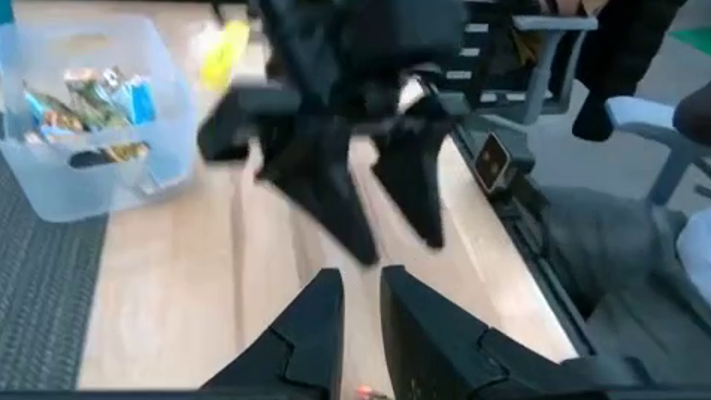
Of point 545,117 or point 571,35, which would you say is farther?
point 545,117

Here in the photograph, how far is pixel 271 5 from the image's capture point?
27.6 centimetres

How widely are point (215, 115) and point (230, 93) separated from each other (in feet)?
0.044

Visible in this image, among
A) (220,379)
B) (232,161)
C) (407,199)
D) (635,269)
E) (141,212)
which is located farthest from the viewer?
(635,269)

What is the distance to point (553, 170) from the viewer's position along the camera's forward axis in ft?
5.550

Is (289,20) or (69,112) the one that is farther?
(69,112)

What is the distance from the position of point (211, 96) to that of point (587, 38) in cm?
140.3

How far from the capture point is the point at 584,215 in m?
0.857

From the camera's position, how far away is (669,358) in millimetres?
653

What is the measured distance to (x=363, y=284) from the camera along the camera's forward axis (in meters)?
0.362

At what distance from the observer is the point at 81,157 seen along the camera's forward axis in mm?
320

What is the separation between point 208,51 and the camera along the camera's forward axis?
58.5cm

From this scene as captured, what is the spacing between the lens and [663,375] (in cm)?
63.6

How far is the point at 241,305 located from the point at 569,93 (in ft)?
4.976

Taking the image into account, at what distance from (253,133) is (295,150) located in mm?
22

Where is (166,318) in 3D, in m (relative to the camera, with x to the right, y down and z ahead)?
(-0.127, 0.079, 0.313)

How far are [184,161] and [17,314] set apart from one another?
0.159 meters

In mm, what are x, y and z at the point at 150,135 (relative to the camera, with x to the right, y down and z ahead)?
(-150, -48, 341)

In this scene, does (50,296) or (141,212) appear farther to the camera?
(141,212)

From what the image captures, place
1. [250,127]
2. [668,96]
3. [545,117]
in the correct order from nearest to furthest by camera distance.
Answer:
[250,127]
[545,117]
[668,96]

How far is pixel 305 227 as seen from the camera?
0.394 metres

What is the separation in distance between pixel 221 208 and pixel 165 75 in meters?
0.136

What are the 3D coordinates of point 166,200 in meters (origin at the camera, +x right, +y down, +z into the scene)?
(-0.158, 0.001, 0.391)
